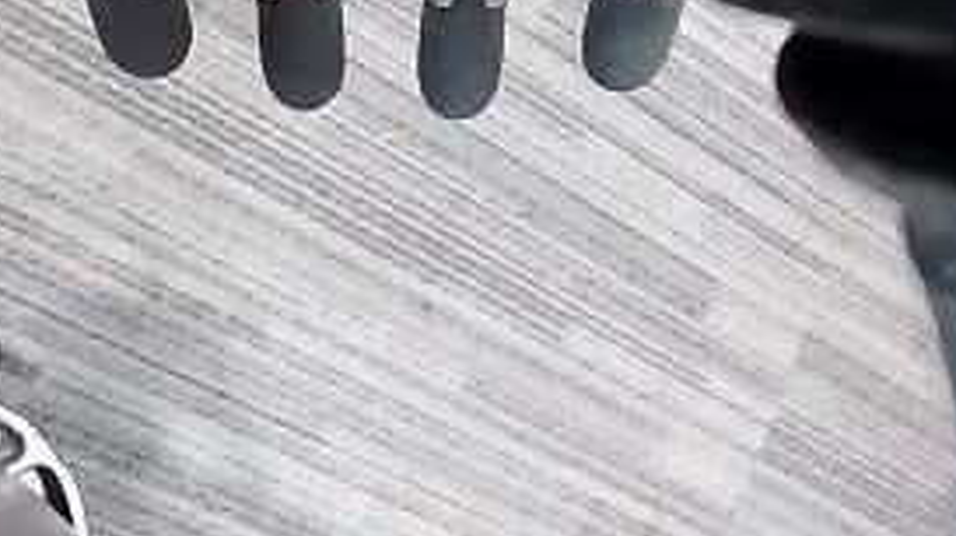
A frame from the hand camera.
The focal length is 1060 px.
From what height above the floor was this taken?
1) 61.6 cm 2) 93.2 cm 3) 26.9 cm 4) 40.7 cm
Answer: 1
